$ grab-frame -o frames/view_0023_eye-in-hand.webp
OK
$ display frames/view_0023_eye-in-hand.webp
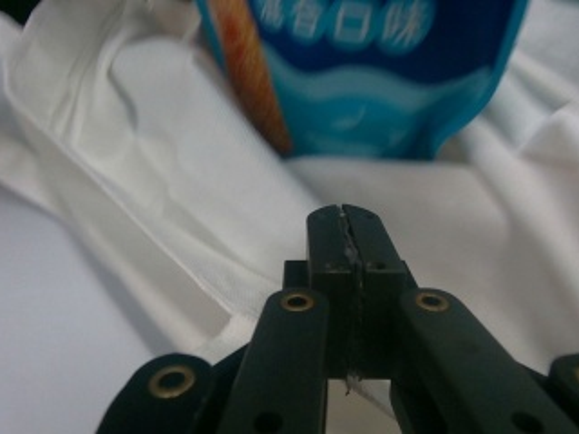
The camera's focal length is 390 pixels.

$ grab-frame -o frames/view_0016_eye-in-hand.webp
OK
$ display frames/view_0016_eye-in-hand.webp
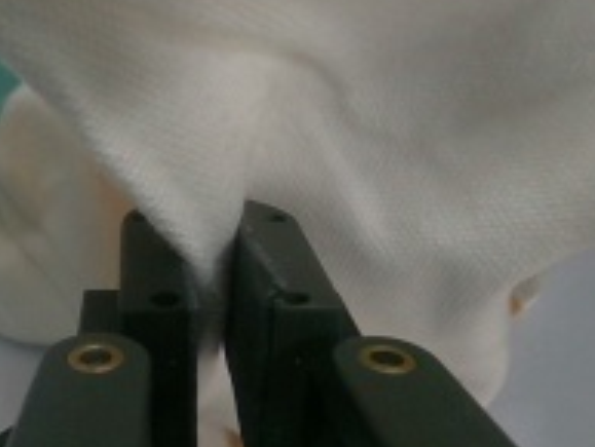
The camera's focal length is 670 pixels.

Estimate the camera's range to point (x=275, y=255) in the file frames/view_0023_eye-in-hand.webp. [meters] 0.139 metres.
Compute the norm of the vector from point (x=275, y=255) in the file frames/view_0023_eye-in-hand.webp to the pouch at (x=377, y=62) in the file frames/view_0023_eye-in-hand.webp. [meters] 0.072 metres.
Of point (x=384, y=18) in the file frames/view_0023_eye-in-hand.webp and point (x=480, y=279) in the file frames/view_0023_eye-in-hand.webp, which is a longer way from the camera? Point (x=480, y=279) in the file frames/view_0023_eye-in-hand.webp.
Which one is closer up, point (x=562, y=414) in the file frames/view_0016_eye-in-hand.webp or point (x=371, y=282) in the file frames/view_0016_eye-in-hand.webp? Point (x=371, y=282) in the file frames/view_0016_eye-in-hand.webp.
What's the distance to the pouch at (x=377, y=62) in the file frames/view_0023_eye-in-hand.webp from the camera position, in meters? 0.122 metres.
